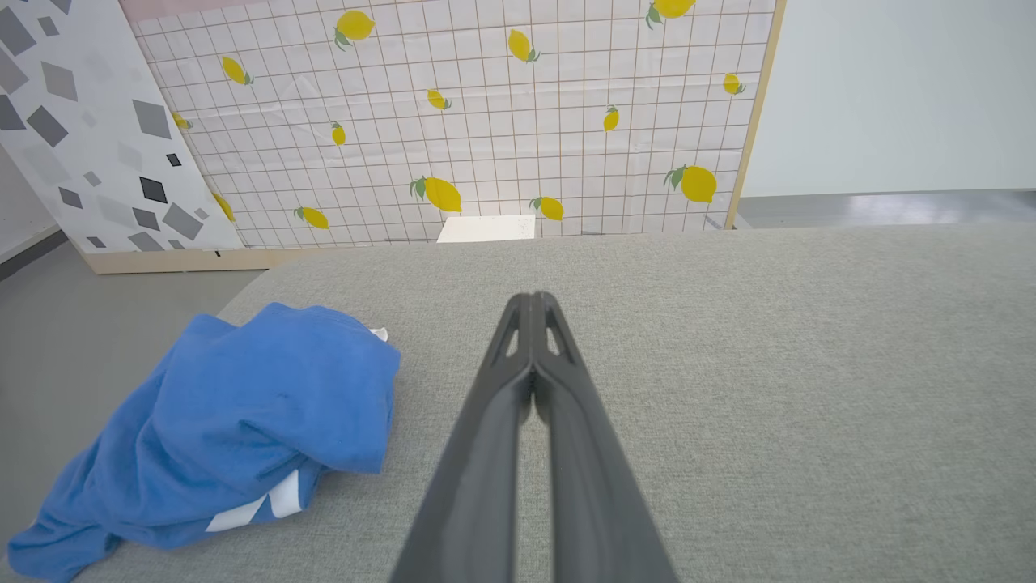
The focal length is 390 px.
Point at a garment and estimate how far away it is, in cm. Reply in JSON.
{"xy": [256, 411], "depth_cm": 17.5}
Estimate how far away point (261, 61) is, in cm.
76.8
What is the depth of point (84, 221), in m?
1.019
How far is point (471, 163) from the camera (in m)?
0.876
